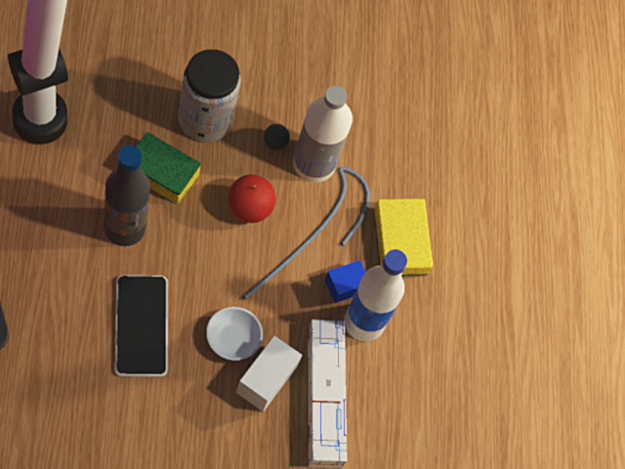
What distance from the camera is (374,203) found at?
7.263ft

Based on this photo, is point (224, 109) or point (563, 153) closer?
point (224, 109)

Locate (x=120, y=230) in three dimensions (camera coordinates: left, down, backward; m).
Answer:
(0.267, -0.006, -2.077)

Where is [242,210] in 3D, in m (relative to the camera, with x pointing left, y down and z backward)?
(0.100, -0.034, -2.124)

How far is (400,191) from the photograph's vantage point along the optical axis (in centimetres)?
222.9

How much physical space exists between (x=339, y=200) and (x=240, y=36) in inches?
12.22

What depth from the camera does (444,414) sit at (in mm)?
2097

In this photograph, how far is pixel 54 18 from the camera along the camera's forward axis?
5.940 ft

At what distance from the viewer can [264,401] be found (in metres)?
2.02

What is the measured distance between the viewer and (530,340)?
2162mm

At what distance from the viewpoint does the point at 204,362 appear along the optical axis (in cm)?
207.6

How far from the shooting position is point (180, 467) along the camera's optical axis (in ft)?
6.60

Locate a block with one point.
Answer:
(344, 280)

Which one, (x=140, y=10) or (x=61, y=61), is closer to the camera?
(x=61, y=61)

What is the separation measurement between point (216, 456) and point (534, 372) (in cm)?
47.7

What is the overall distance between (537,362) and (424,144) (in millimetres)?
376

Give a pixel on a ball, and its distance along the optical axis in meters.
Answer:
(276,137), 2.192 meters

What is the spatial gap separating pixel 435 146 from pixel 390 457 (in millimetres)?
496

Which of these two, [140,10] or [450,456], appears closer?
[450,456]
